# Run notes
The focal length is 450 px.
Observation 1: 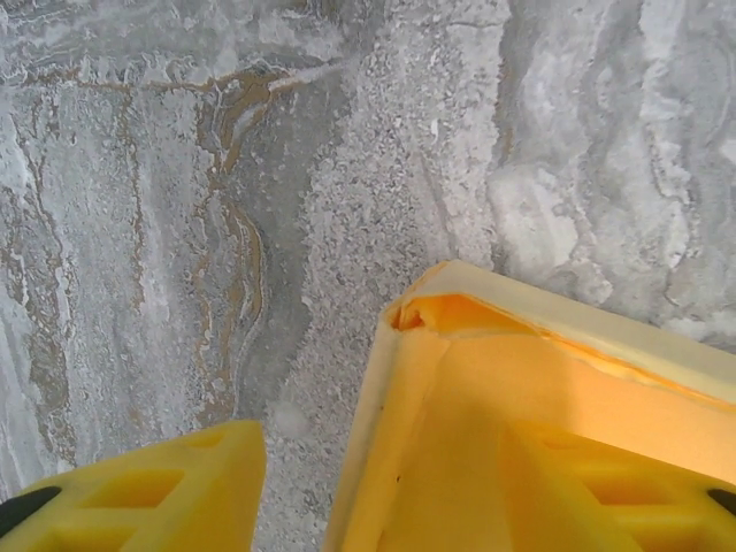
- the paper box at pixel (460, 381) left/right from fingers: 2.0cm right
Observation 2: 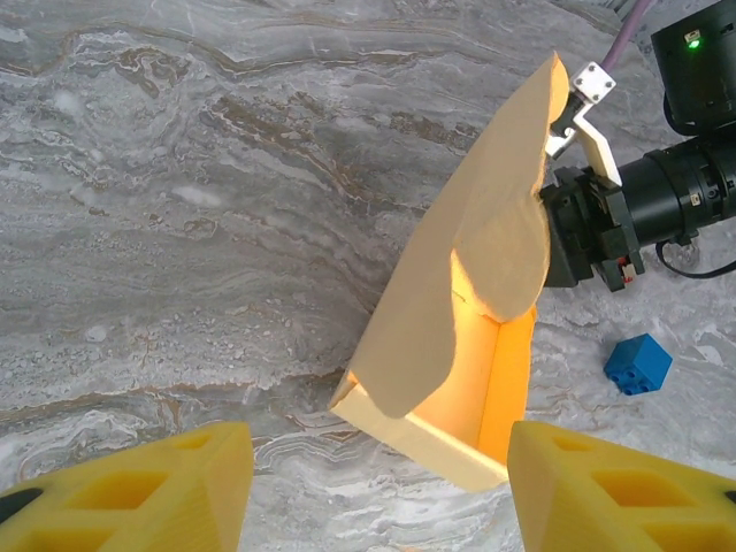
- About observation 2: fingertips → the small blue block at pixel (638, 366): 35.2cm
